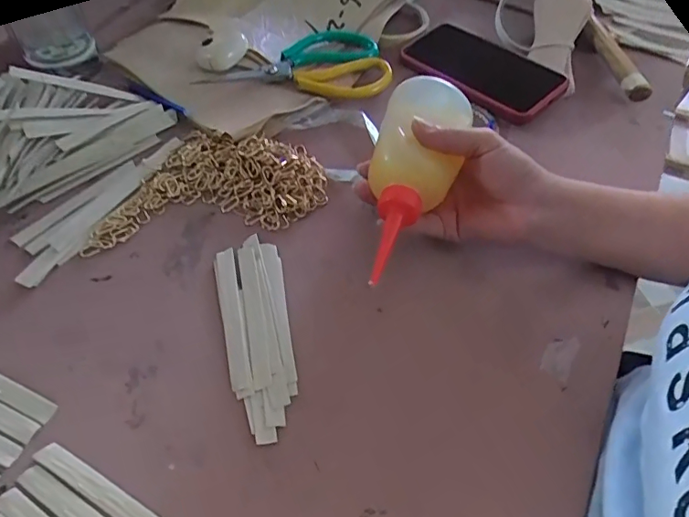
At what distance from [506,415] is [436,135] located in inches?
7.66

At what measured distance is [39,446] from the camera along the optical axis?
319mm

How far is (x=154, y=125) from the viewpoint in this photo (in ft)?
1.590

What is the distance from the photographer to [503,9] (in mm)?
568

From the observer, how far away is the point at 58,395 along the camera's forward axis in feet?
1.102

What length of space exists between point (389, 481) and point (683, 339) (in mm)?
178

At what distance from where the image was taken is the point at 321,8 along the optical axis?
572mm

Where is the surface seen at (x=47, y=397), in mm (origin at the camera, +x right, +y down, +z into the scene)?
(-190, 89, 335)

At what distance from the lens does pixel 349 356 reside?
0.360 meters

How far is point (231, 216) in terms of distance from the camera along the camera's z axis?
0.436 metres

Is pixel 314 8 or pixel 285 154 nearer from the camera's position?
pixel 285 154

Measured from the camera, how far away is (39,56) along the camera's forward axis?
0.513 meters

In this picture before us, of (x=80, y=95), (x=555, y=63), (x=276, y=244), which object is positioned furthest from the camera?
(x=555, y=63)

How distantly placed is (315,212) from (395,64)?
212 millimetres

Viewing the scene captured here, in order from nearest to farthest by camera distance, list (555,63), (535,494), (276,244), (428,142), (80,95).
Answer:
(535,494) < (428,142) < (276,244) < (80,95) < (555,63)

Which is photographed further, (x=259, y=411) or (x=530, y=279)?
(x=530, y=279)

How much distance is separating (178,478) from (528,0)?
57.9 cm

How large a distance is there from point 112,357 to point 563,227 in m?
0.332

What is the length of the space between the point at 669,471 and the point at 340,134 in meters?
0.371

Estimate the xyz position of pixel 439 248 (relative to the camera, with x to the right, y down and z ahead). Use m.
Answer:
(0.072, -0.007, 0.400)

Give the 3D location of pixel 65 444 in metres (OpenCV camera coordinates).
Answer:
(-0.171, 0.114, 0.321)

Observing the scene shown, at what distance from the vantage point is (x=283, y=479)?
310mm
